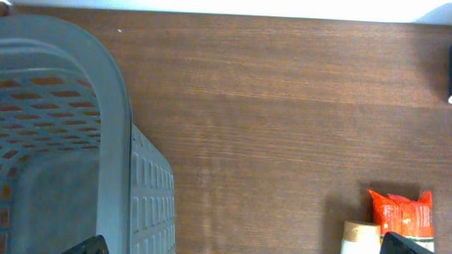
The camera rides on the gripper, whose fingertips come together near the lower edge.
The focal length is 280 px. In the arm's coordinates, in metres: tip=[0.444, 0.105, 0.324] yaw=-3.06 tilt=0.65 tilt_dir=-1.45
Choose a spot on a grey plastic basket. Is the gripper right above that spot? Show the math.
Grey plastic basket: pixel (74, 176)
Where the gripper would land: (251, 216)
Offset right in the picture ≈ -0.279 m
Offset up in the picture ≈ 0.057 m
Picture right, in the arm's axes = (cos(yaw), sin(yaw)) = (cos(-3.06), sin(-3.06)) = (-0.997, -0.082)
Picture up, in the arm's axes = (-sin(yaw), cos(yaw)) = (0.082, -0.997)
Move = offset right × picture right + offset up × picture up = -0.279 × (-0.997, -0.082) + 0.057 × (0.082, -0.997) = (0.283, -0.034) m
Goal = tip + move = (0.444, 0.105) + (0.283, -0.034) = (0.727, 0.071) m
Distance to move = √(0.283² + (-0.034)²) = 0.285 m
Lined up (within 0.02 m)? 0.285 ≥ 0.02, so no
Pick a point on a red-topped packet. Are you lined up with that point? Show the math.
Red-topped packet: pixel (403, 215)
Where the gripper would land: (251, 216)
Offset right in the picture ≈ 0.211 m
Offset up in the picture ≈ 0.004 m
Picture right, in the arm's axes = (cos(yaw), sin(yaw)) = (cos(-3.06), sin(-3.06)) = (-0.997, -0.082)
Picture up, in the arm's axes = (-sin(yaw), cos(yaw)) = (0.082, -0.997)
Move = offset right × picture right + offset up × picture up = 0.211 × (-0.997, -0.082) + 0.004 × (0.082, -0.997) = (-0.210, -0.021) m
Goal = tip + move = (0.444, 0.105) + (-0.210, -0.021) = (0.234, 0.084) m
Distance to move = √((-0.210)² + (-0.021)²) = 0.211 m
Lined up (within 0.02 m)? 0.211 ≥ 0.02, so no
